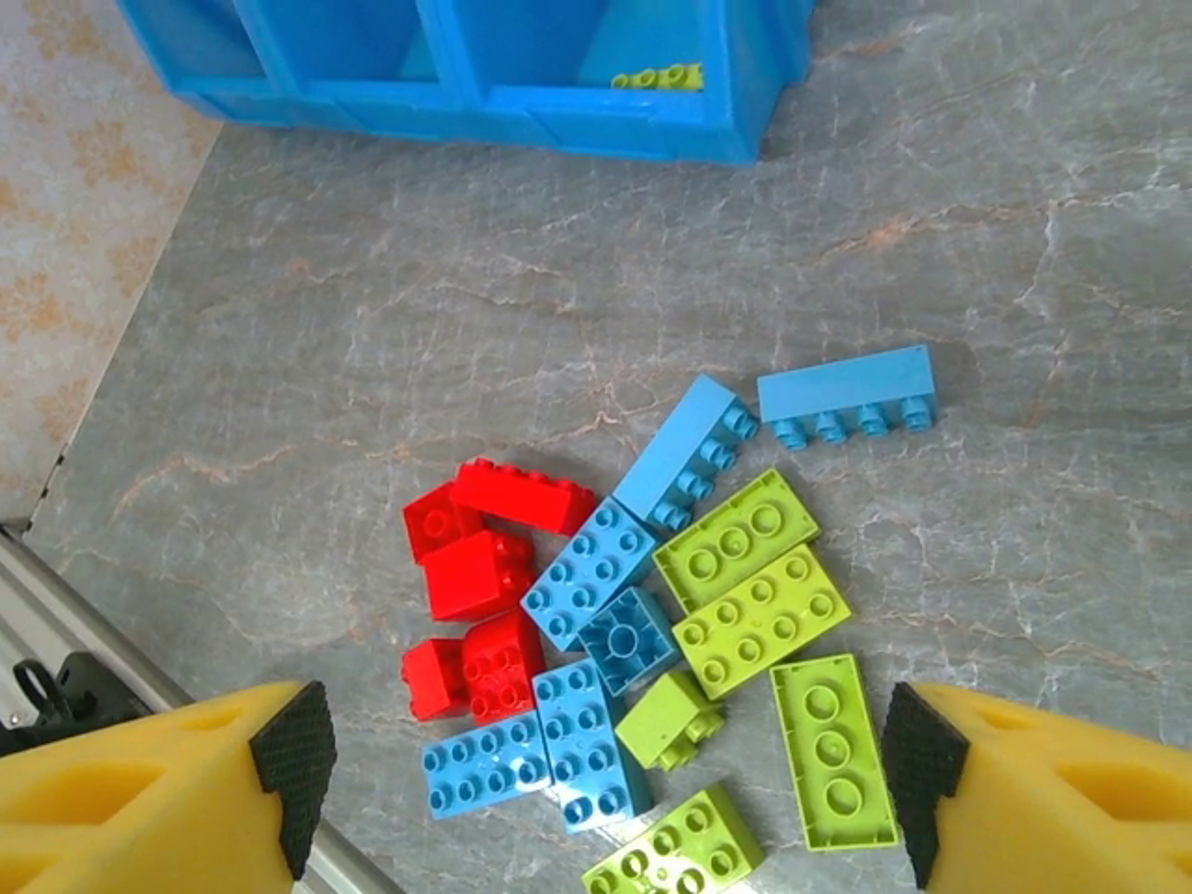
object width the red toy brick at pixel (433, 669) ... 3 cm
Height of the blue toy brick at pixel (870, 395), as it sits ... 3 cm
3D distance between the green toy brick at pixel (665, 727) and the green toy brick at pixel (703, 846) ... 4 cm
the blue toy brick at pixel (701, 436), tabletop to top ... 3 cm
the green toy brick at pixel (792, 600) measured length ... 6 cm
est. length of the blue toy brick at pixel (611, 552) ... 6 cm
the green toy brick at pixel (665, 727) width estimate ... 3 cm
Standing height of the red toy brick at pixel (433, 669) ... 3 cm
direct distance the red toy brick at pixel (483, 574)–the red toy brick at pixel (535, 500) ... 4 cm
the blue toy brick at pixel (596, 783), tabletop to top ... 2 cm
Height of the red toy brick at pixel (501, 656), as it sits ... 2 cm
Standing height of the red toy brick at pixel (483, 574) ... 3 cm
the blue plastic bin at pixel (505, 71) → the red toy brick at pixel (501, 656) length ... 29 cm
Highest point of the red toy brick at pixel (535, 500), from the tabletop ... 3 cm
